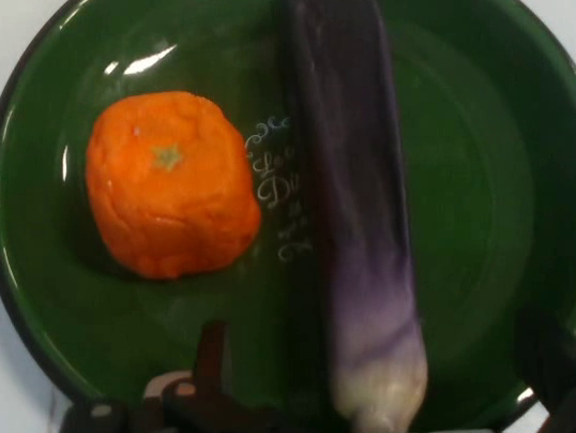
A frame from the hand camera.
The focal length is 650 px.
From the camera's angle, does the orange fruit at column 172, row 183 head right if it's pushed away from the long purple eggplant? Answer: no
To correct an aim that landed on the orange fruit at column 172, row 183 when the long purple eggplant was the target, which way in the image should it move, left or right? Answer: right
